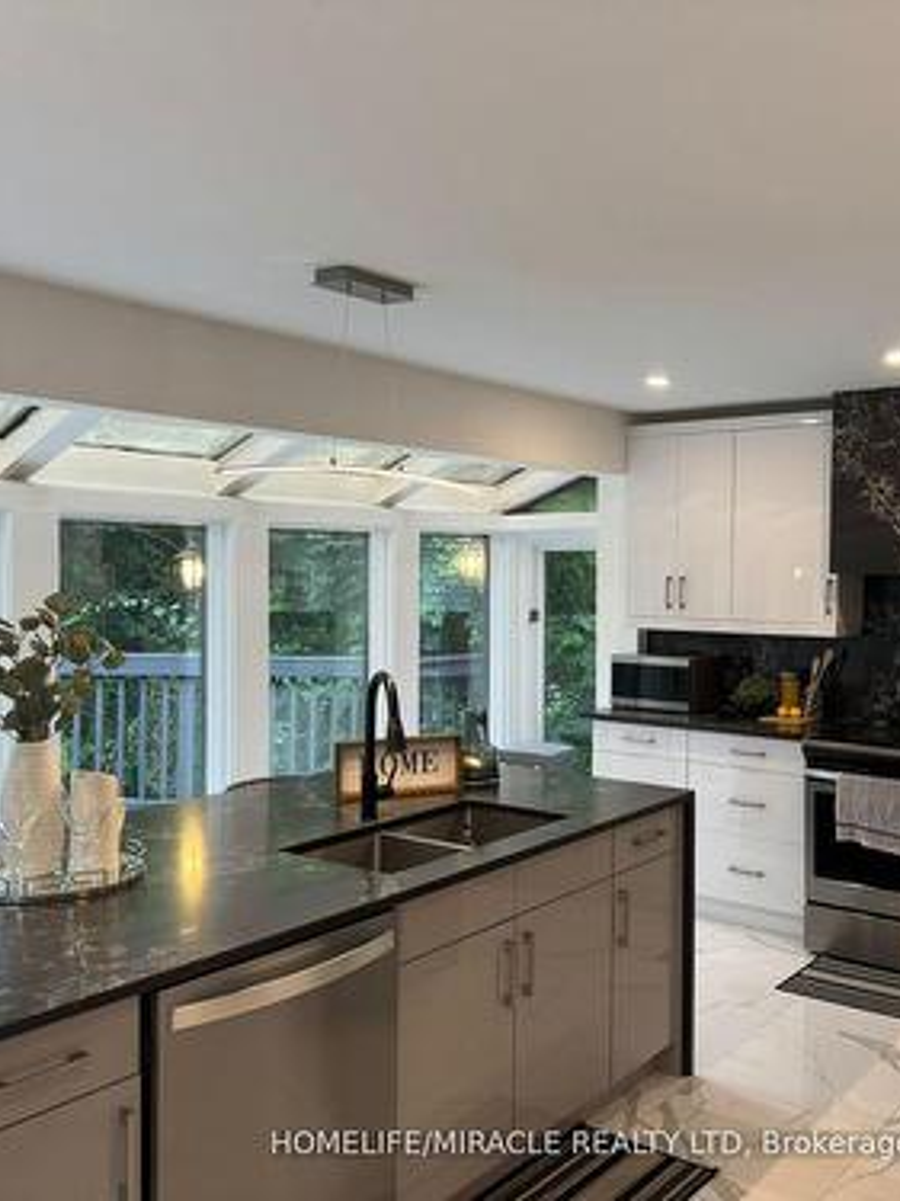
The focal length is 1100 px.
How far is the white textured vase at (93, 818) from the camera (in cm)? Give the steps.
Endpoints: (96, 770), (96, 878)
True size: about 23.6 cm
Size in the image = 878 - 770 = 108 px
Depth = focal length * true size / size in the image = 1100 * 23.6 / 108 = 240.4 cm
